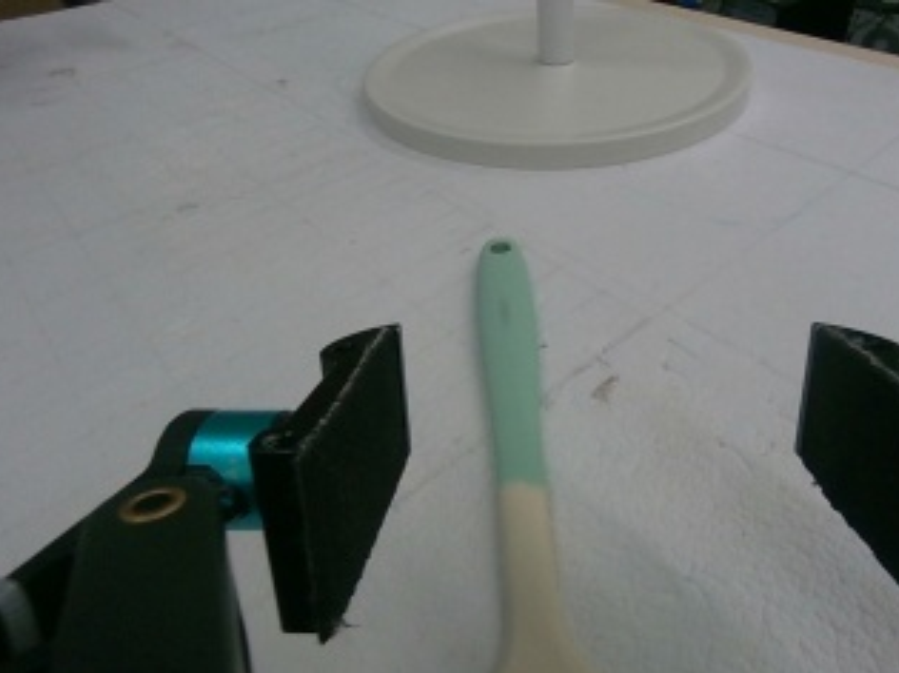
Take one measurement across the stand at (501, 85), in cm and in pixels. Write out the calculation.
Actual size: about 19.4 cm
Opposite edges: (363, 85), (749, 85)
Size in the image = 749 - 363 = 386 px
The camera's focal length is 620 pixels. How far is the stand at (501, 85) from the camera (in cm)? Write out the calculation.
Depth = focal length * actual size / size in the image = 620 * 19.4 / 386 = 31.2 cm
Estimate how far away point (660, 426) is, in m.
0.163
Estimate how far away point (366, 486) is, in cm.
8.4
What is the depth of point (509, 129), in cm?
27.0
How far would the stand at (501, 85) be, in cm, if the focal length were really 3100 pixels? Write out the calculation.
Depth = focal length * actual size / size in the image = 3100 * 19.4 / 386 = 155.8 cm
